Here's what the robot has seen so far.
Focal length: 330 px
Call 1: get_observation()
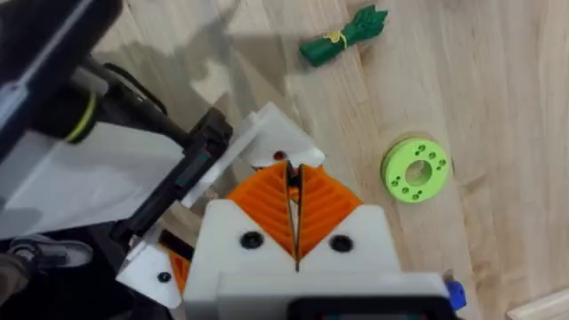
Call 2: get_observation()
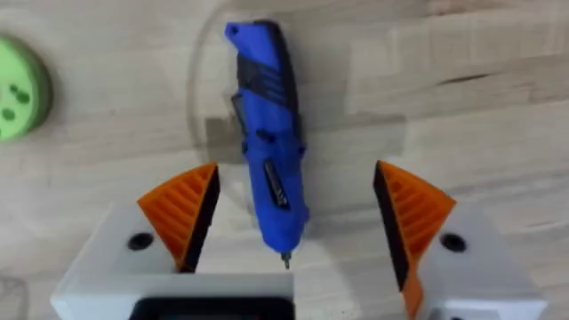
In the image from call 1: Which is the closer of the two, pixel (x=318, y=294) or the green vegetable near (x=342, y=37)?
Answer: pixel (x=318, y=294)
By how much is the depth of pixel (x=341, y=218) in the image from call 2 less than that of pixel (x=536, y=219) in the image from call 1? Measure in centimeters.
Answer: 16.2
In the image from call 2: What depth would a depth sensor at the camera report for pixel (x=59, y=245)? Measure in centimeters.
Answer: 32.1
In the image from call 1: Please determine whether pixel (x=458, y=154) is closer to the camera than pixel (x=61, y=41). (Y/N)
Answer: N
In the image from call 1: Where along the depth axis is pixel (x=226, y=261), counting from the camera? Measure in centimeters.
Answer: 12.8
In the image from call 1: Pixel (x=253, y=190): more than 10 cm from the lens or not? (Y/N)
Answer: Y
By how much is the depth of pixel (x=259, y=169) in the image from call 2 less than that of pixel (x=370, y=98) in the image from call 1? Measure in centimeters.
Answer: 13.5
